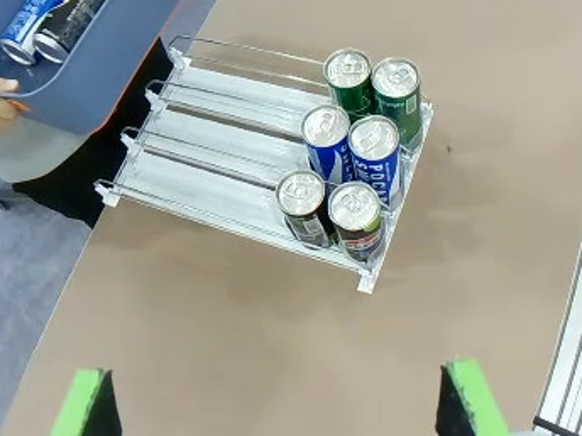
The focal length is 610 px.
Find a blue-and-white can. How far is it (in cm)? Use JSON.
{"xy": [373, 136], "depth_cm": 60.4}
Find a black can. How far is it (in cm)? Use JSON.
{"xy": [65, 26], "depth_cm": 61.6}
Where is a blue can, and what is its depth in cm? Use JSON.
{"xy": [323, 127], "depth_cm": 62.1}
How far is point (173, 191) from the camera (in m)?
0.785
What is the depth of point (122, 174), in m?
0.811
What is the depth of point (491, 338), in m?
0.632
